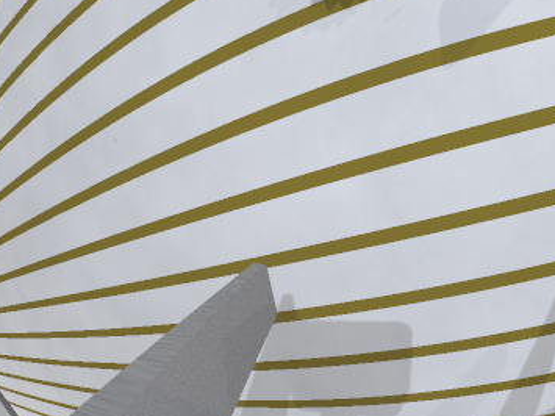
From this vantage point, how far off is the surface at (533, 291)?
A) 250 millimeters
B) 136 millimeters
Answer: B
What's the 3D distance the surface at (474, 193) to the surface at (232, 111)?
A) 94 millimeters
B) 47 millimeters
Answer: A
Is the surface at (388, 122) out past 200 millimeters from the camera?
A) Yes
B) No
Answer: B
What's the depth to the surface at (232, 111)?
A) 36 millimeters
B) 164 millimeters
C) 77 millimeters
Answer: B
